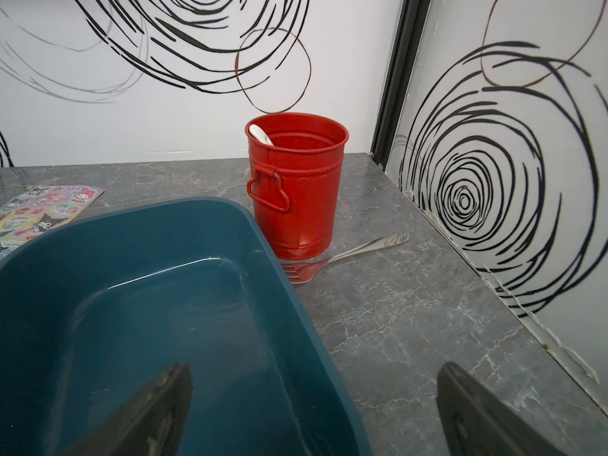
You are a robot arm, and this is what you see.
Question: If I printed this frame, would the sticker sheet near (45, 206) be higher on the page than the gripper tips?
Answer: Yes

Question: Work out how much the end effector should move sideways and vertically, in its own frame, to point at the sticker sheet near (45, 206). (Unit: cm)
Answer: Left by 32.7 cm, down by 2.9 cm

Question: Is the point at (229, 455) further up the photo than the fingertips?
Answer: No

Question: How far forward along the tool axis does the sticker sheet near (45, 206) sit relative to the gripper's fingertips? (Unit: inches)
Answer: 8.8 in

